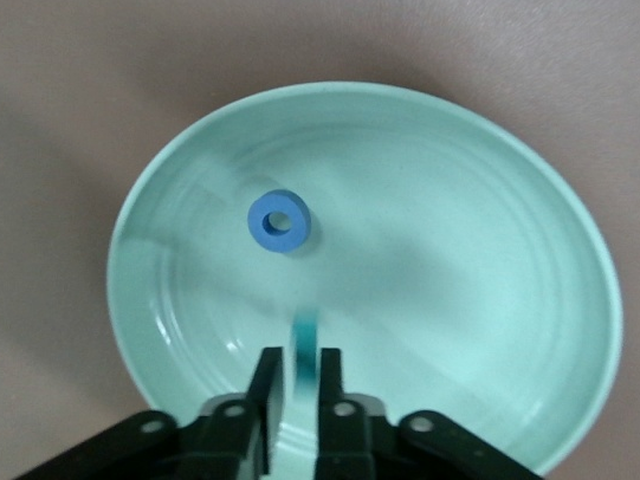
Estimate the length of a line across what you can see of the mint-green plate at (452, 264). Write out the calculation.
Real size ≈ 18.3 cm
Edges: (115, 230), (620, 301)
Size in pixels = √((620 − 115)² + (301 − 230)²) = 510 px
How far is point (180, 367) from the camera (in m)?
0.212
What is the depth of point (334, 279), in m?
0.194
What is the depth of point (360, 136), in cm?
16.8
